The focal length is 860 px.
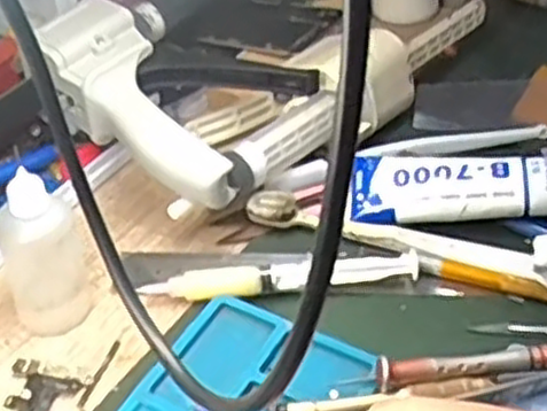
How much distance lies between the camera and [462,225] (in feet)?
1.431

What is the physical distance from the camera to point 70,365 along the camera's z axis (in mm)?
385

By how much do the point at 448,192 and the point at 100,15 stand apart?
21.2 centimetres

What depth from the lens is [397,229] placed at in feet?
1.423

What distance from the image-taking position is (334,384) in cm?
36.9

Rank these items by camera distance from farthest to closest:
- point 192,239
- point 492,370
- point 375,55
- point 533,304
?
point 375,55
point 192,239
point 533,304
point 492,370

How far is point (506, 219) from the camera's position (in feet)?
1.438

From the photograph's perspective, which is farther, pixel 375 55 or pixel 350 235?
pixel 375 55

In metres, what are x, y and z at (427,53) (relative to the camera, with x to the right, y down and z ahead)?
(0.095, -0.094, 0.530)

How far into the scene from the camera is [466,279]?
41.8cm

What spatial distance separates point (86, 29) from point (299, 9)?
18.5 centimetres

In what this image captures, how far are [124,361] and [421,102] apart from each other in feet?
0.825

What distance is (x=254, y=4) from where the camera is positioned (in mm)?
607

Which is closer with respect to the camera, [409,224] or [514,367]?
[514,367]

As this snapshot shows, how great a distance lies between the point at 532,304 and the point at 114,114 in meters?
0.225

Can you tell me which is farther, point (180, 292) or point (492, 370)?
point (180, 292)

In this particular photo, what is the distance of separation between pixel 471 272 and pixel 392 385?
0.087 metres

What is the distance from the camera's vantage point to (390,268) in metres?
0.414

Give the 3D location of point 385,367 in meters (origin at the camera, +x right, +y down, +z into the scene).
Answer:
(0.046, 0.066, 0.356)

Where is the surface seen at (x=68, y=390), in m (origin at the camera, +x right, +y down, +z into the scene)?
(-0.089, 0.080, 0.374)

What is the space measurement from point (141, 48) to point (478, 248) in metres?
0.205

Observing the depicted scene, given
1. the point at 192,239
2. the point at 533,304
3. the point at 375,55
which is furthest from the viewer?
the point at 375,55

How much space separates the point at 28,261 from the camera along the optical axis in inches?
14.85
